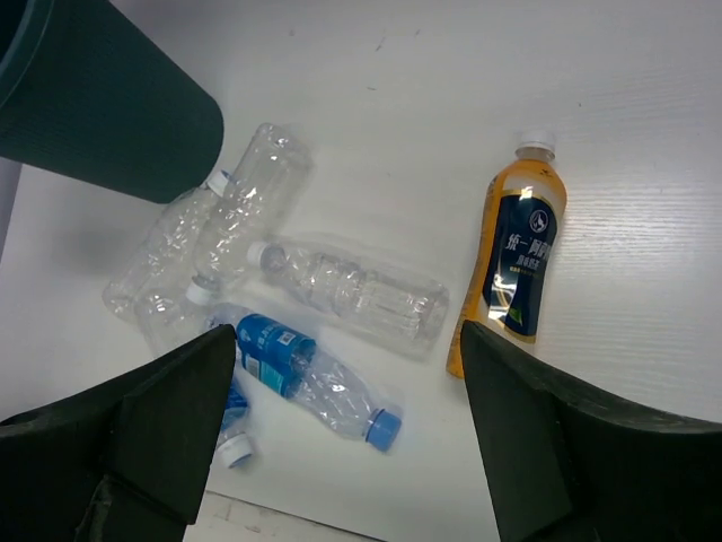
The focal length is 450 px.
Which is horizontally closer to the image's left edge, the blue cap at (385, 428) or the white cap at (237, 448)?
a) the blue cap
b) the white cap
b)
To measure how far the white cap at (237, 448) is from the gripper, holding the tape's zero end at the gripper, which way would the tape run as seen from the camera, right or left?
a) right
b) left
b)
